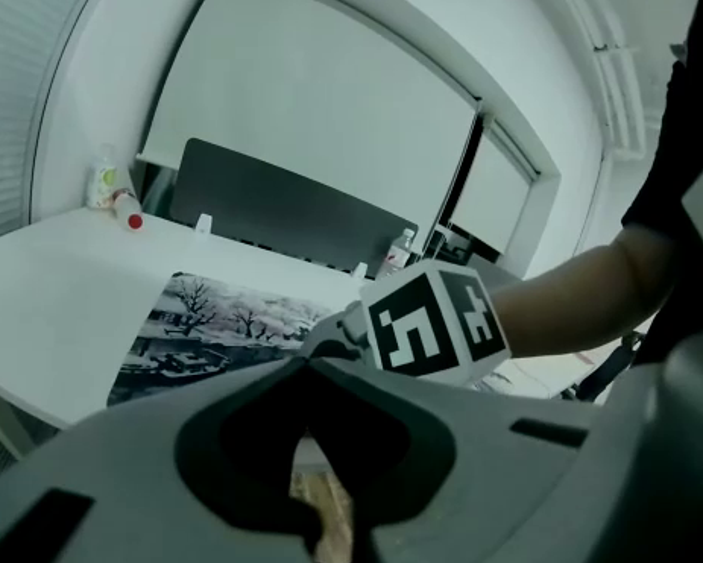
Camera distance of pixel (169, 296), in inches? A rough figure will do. 11 inches
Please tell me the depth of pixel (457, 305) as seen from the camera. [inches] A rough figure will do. 5 inches
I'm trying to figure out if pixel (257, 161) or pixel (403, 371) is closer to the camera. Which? pixel (403, 371)
